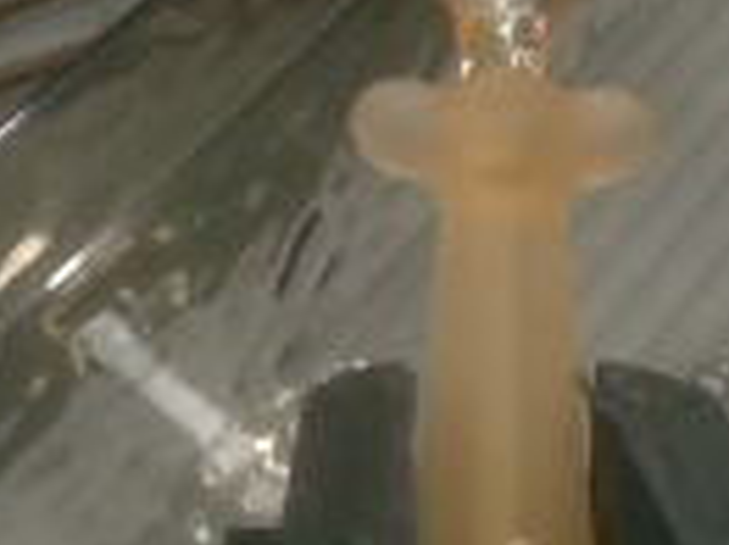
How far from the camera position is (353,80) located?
229 millimetres

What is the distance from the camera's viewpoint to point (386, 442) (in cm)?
8.1

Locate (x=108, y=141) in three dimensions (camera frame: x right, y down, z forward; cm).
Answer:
(-4.5, -2.3, 21.7)

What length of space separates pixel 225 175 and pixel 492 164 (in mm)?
124

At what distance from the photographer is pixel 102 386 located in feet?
0.69

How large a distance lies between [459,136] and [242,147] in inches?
4.93

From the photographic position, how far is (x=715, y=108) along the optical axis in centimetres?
28.7

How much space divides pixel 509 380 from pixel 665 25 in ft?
0.79

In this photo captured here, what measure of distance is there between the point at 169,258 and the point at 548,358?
0.422ft

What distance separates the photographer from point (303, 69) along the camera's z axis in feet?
0.74

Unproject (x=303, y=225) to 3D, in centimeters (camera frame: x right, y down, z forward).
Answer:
(-1.2, -0.9, 23.7)

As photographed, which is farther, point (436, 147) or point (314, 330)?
point (314, 330)

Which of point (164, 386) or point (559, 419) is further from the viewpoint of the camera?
point (164, 386)

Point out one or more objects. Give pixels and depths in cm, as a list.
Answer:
- translucent spoon (498, 269): 8.6 cm

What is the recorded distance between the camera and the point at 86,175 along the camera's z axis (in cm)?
21.6

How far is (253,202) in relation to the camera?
0.717 ft

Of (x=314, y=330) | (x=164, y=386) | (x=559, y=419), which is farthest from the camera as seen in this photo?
(x=314, y=330)

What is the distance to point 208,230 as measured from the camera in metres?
0.21
